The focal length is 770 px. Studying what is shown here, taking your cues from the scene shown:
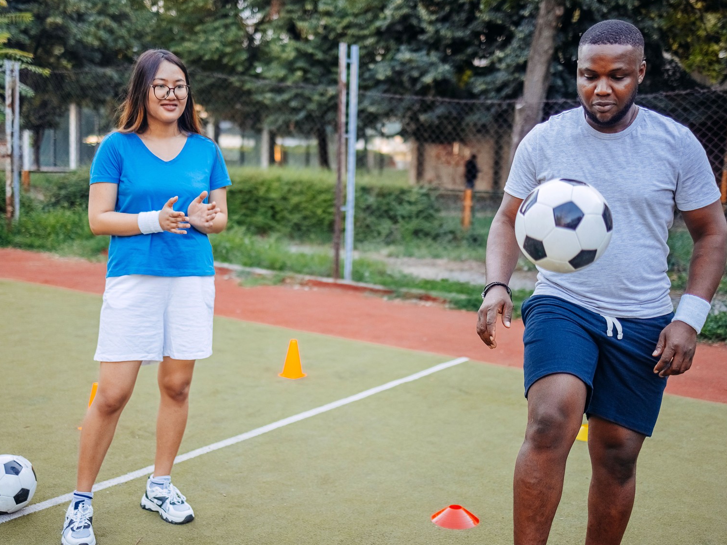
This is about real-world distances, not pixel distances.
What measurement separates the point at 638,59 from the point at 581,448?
2777mm

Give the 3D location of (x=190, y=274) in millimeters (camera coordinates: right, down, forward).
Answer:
(-728, 10, 3228)

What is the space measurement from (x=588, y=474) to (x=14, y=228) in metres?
11.6

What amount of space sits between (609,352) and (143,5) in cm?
2602

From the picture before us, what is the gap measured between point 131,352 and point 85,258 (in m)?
9.59

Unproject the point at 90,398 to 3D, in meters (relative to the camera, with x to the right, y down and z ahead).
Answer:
(-1.75, 0.81, 4.90)

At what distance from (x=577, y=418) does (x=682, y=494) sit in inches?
74.2

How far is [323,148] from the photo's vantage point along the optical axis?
984 inches

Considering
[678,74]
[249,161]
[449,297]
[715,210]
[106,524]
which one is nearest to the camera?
[715,210]

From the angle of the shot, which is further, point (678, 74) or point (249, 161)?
point (249, 161)

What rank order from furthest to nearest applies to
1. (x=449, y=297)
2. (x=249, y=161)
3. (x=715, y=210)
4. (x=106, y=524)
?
1. (x=249, y=161)
2. (x=449, y=297)
3. (x=106, y=524)
4. (x=715, y=210)

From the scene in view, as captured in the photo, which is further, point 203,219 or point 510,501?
point 510,501

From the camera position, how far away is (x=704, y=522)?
143 inches

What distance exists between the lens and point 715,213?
2654 mm

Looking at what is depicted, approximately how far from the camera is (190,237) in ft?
10.6

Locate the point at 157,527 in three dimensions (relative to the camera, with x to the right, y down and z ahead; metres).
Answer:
(-0.89, 1.11, 3.33)

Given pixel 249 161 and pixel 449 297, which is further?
pixel 249 161

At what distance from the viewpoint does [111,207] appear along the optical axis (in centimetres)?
313

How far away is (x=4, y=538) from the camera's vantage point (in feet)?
10.3

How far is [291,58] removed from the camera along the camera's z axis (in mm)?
22666

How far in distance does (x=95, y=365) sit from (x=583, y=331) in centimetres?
446

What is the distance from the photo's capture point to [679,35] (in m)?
12.4

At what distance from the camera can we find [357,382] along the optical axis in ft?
19.4
